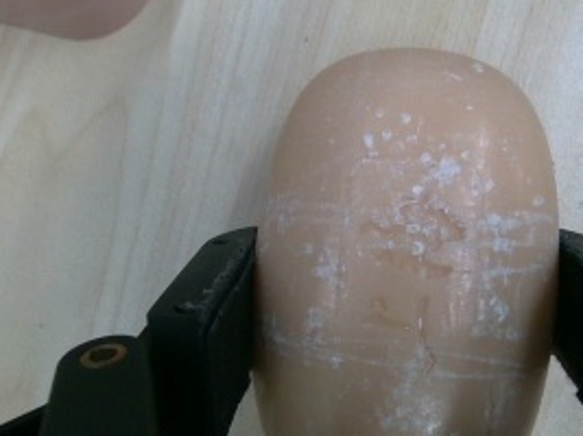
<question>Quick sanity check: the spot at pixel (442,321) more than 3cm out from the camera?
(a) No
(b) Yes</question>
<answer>(b) Yes</answer>
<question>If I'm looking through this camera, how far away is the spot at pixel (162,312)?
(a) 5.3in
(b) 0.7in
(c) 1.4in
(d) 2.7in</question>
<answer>(d) 2.7in</answer>
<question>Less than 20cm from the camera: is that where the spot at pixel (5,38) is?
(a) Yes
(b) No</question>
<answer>(a) Yes</answer>
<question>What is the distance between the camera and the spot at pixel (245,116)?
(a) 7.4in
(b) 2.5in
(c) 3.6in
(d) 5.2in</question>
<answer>(d) 5.2in</answer>
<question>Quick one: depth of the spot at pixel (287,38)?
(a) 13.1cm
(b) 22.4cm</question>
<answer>(a) 13.1cm</answer>
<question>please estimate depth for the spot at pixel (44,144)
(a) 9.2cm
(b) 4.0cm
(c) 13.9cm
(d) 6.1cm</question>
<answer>(c) 13.9cm</answer>
